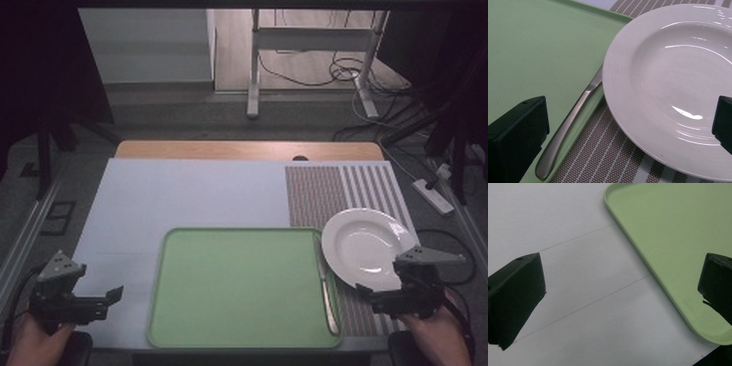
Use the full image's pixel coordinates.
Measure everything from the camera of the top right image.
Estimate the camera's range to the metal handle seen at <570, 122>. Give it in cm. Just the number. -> 19.5
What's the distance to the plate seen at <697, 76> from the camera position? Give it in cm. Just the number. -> 20.0
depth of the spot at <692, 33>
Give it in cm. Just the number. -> 21.8
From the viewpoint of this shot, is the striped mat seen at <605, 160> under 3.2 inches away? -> No.
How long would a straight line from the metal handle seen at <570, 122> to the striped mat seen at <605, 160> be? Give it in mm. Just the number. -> 59
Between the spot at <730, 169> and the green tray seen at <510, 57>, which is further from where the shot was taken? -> green tray seen at <510, 57>
